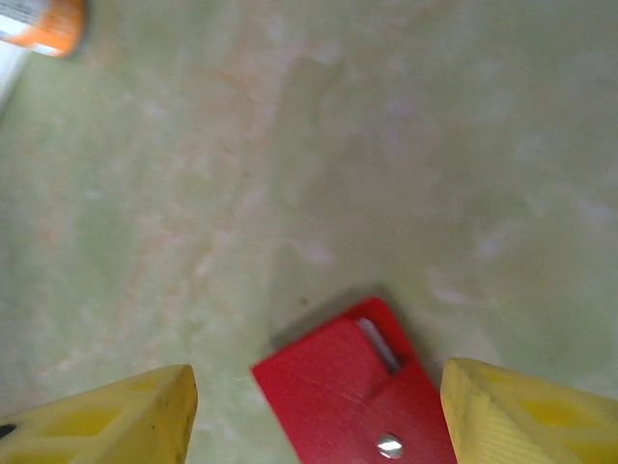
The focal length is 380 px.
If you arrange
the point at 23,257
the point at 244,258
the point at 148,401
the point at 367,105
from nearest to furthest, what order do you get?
the point at 148,401 < the point at 367,105 < the point at 244,258 < the point at 23,257

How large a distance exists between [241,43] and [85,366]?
25.7 cm

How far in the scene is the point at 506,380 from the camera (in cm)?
7.7

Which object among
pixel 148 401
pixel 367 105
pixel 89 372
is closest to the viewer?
pixel 148 401

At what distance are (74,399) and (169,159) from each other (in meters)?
0.174

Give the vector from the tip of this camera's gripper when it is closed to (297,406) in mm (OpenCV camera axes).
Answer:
(-8, 47, 87)

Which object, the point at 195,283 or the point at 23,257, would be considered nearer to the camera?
the point at 195,283

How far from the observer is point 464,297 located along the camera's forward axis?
6.07 inches

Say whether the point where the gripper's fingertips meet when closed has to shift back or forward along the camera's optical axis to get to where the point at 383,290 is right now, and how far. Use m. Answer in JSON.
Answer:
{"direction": "forward", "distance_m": 0.077}

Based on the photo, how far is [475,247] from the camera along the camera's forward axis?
15.1 centimetres

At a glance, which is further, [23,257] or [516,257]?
[23,257]

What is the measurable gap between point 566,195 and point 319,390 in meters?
0.130

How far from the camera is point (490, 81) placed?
0.144m

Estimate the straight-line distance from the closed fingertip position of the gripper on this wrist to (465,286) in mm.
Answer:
88

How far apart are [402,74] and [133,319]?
0.729ft

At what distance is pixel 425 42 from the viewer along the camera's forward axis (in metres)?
0.153

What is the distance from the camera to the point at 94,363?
277 mm

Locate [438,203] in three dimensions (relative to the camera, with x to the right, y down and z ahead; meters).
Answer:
(0.053, -0.012, 0.156)

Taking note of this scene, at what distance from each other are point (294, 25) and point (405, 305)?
141mm

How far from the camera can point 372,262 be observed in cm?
17.1

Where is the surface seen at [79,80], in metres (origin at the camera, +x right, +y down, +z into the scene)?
(-0.160, -0.105, 0.257)

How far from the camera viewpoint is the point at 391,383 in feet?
0.513

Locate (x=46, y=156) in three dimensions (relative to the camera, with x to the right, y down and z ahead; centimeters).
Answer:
(-20.1, -5.8, 28.3)

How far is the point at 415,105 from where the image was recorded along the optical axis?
157 mm

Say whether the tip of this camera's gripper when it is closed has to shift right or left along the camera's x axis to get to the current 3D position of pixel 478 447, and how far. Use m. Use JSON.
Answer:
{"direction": "right", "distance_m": 0.032}

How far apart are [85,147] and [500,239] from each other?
0.872 ft

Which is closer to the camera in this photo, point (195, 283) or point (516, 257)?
point (516, 257)
